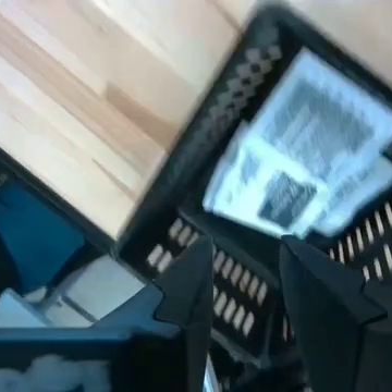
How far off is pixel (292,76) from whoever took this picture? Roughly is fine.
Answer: The depth is 16 cm.
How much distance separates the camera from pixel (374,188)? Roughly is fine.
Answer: I'd estimate 18 cm.
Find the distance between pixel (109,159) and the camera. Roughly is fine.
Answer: It's 24 cm away.
